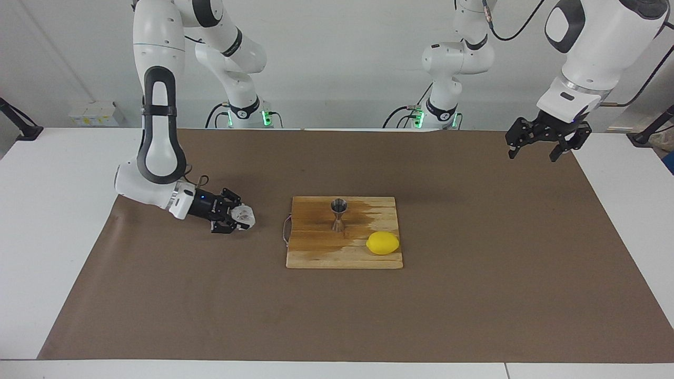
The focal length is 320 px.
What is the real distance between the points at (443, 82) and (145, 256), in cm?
114.3
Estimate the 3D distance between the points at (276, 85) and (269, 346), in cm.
143.5
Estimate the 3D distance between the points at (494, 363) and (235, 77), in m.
1.203
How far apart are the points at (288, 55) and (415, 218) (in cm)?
114.7
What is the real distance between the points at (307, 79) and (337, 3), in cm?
43.5
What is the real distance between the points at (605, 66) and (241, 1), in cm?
144.7
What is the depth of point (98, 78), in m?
1.759
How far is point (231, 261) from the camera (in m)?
0.922
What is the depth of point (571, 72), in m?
0.552
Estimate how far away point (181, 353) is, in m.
0.783
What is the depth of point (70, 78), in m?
1.745
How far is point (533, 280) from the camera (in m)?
0.902
